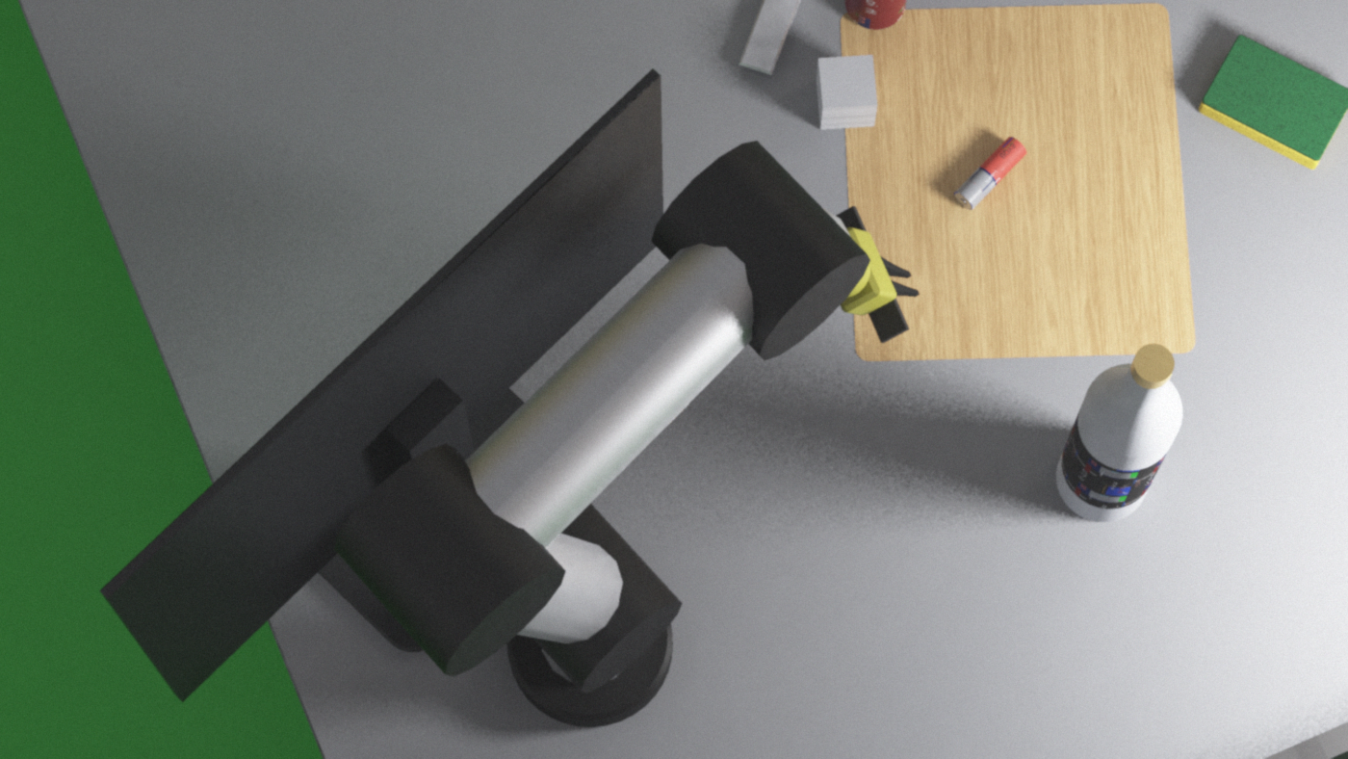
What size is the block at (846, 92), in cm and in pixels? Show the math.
True span ≈ 6.0 cm
Opposite edges: (844, 57), (849, 127)
Span in the image = √((849 − 844)² + (127 − 57)²) = 70 px
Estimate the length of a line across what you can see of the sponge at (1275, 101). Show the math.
True span ≈ 11.1 cm
Opposite edges: (1218, 72), (1335, 131)
Span in the image = √((1335 − 1218)² + (131 − 72)²) = 131 px
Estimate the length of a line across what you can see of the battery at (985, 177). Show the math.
True span ≈ 7.5 cm
Opposite edges: (961, 203), (1020, 142)
Span in the image = √((1020 − 961)² + (203 − 142)²) = 85 px
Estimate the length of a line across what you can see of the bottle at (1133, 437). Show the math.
True span ≈ 7.4 cm
Opposite edges: (1079, 410), (1166, 453)
Span in the image = √((1166 − 1079)² + (453 − 410)²) = 97 px
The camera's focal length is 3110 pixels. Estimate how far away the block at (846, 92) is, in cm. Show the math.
Distance from the camera = focal length × true span / span in the image = 3110 × 6.0 / 70 = 266.6 cm
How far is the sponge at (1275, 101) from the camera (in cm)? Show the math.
Distance from the camera = focal length × true span / span in the image = 3110 × 11.1 / 131 = 263.5 cm
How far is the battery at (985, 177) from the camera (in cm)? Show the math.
Distance from the camera = focal length × true span / span in the image = 3110 × 7.5 / 85 = 274.4 cm
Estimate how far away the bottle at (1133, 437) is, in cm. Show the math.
Distance from the camera = focal length × true span / span in the image = 3110 × 7.4 / 97 = 237.3 cm
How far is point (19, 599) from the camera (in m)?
3.189
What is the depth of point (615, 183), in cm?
230.2
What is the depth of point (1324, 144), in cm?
263.3
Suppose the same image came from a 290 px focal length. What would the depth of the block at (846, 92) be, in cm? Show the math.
Distance from the camera = focal length × true span / span in the image = 290 × 6.0 / 70 = 24.9 cm
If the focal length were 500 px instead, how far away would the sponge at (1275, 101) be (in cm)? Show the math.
Distance from the camera = focal length × true span / span in the image = 500 × 11.1 / 131 = 42.4 cm
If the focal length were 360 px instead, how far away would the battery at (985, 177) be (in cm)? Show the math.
Distance from the camera = focal length × true span / span in the image = 360 × 7.5 / 85 = 31.8 cm
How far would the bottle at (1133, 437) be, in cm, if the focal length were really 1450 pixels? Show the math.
Distance from the camera = focal length × true span / span in the image = 1450 × 7.4 / 97 = 110.6 cm
